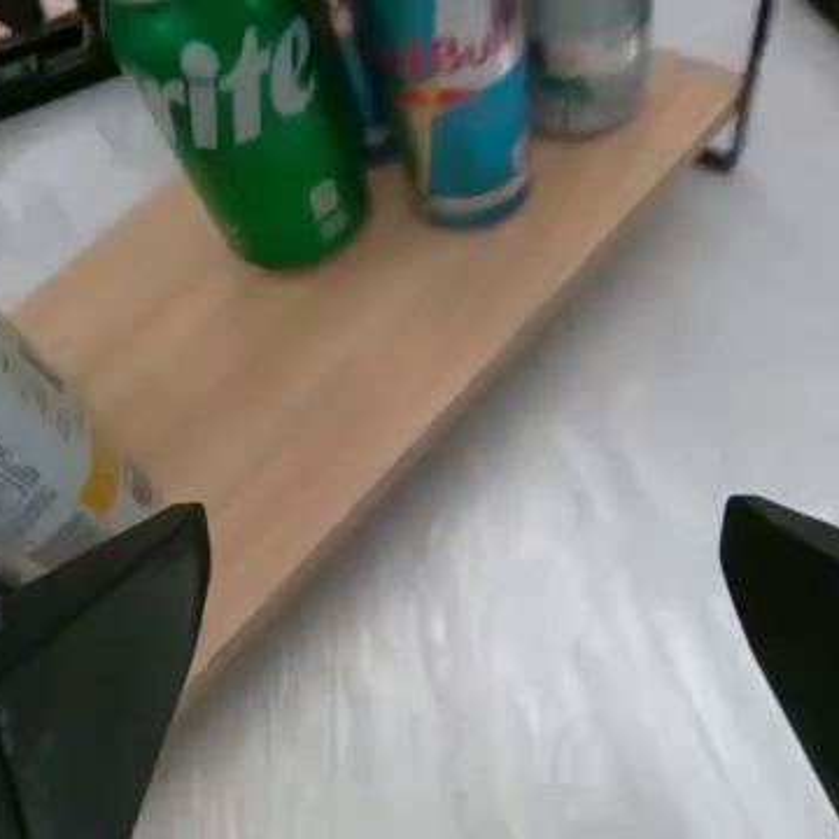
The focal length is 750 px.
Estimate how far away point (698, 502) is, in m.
0.274
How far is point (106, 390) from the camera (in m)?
0.302
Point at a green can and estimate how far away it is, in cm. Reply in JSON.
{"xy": [231, 59], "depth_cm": 22.5}
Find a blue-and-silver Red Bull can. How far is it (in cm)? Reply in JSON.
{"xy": [448, 43], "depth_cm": 23.1}
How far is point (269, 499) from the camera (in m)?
0.261
